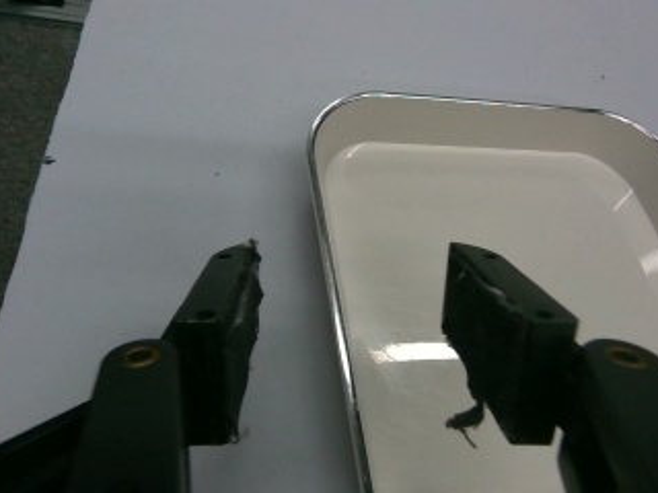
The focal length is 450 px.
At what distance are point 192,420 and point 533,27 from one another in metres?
0.256

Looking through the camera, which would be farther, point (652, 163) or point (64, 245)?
point (652, 163)

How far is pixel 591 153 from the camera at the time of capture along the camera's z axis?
19.7cm

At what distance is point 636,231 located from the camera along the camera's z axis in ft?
0.600

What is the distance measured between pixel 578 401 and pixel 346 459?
70 millimetres

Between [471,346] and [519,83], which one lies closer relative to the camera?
[471,346]

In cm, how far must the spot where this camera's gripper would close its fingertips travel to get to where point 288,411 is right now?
4.2

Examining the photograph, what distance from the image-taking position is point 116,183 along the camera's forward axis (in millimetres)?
144

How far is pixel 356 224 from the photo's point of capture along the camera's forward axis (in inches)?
6.02

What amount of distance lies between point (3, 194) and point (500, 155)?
91.2cm

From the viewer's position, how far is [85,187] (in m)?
0.140

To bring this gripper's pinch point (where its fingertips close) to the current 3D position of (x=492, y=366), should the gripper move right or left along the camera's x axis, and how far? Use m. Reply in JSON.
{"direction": "right", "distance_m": 0.023}

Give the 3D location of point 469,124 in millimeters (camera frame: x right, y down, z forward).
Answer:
(56, -49, 179)

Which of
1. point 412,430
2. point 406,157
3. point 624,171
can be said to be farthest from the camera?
point 624,171

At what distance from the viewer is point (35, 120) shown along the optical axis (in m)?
0.885

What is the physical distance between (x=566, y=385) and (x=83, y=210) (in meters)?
0.136

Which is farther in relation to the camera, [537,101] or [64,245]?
[537,101]

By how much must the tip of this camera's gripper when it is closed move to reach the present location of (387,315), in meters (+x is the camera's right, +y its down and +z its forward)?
(0.012, 0.014, 0.025)

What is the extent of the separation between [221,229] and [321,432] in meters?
0.069

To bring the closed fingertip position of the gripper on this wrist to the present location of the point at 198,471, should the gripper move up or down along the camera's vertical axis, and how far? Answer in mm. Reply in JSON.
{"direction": "down", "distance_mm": 48}

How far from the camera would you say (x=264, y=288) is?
13.6 cm

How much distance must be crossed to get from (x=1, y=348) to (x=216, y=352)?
0.081 m

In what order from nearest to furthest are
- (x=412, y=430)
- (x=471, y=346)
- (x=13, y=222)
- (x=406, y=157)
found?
(x=471, y=346), (x=412, y=430), (x=406, y=157), (x=13, y=222)

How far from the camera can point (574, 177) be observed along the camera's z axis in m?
0.190

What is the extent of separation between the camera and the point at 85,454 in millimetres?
48

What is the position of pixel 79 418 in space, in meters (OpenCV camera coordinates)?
(-0.036, 0.025, 0.063)

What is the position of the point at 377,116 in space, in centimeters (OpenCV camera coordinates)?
(1.8, -4.9, 16.7)
